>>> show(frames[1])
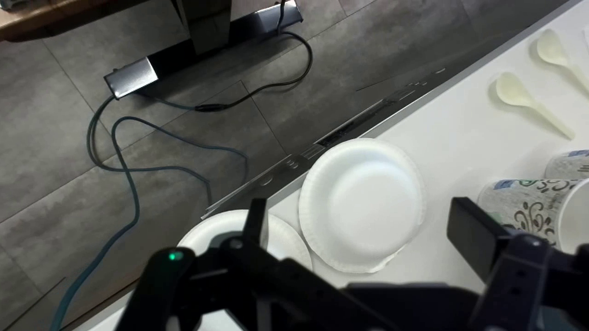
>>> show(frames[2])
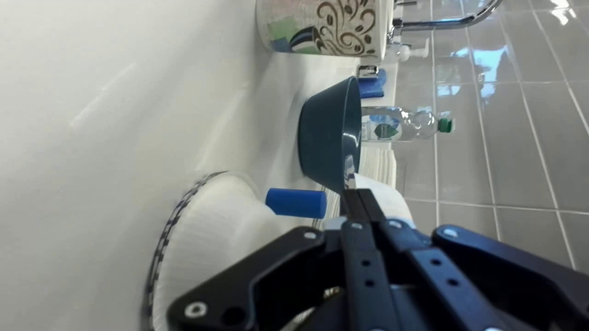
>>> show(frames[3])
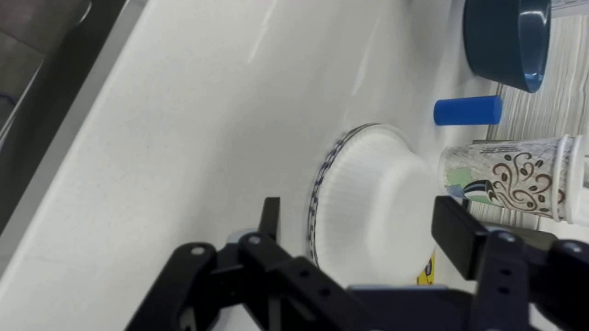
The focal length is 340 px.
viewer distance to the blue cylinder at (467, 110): 35.2 cm
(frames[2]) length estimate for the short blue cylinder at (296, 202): 6.5 cm
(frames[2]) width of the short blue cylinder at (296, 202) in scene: 2.8 cm
